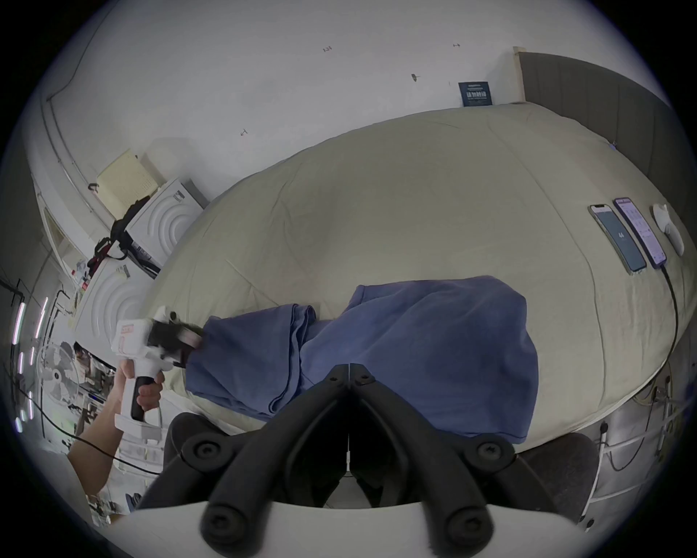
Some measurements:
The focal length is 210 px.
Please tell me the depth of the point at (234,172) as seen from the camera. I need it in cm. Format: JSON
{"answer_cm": 114.4}
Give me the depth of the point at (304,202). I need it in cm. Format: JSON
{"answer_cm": 48.2}
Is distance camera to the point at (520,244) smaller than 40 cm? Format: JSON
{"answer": true}
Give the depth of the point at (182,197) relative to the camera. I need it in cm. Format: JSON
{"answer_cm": 106.4}
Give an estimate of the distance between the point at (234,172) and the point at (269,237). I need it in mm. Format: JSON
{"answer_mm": 1112}
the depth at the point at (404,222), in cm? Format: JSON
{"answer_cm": 30.9}
